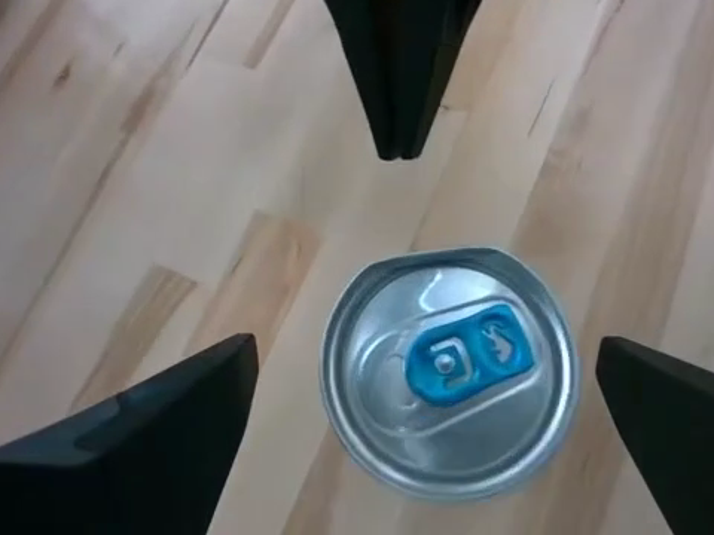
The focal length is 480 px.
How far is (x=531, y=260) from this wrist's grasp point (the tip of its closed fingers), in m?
0.144

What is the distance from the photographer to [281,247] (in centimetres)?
26.2

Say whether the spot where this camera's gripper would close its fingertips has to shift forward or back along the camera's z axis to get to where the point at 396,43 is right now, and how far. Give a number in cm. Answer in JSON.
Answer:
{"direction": "forward", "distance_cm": 2.7}

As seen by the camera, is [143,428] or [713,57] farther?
[713,57]

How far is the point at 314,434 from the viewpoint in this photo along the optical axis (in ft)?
0.765

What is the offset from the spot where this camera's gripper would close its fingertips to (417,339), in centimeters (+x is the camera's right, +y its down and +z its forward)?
(-0.4, -0.5, -0.8)

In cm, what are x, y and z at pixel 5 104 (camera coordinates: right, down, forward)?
(-23.2, -10.8, 33.0)

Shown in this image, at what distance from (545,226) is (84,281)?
10.04 inches

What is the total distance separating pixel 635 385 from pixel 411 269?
50 mm

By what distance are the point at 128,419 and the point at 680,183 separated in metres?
0.257

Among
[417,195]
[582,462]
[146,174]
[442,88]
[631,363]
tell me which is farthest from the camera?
[146,174]

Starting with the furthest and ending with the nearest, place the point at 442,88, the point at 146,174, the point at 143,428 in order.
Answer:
the point at 146,174 → the point at 442,88 → the point at 143,428

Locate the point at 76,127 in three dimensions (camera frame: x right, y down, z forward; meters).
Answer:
(-0.176, -0.089, 0.313)

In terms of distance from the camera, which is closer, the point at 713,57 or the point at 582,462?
the point at 582,462

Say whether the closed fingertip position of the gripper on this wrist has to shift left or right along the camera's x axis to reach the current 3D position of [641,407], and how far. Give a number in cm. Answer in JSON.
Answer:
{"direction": "right", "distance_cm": 3.6}

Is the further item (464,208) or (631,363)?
(464,208)

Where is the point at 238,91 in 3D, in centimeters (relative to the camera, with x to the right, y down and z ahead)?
(-7.1, -10.6, 29.5)

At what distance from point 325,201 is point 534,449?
193 millimetres

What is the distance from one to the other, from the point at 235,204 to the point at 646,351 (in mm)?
228

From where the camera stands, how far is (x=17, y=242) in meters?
0.299

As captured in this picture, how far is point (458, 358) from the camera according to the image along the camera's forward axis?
0.098 metres

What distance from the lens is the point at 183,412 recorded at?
0.074 m

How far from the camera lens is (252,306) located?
257 millimetres

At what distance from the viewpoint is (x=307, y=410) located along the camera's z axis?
0.237 meters

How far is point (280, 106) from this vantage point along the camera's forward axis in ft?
0.939

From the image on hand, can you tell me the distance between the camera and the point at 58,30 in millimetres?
339

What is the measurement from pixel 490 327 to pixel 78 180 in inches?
11.43
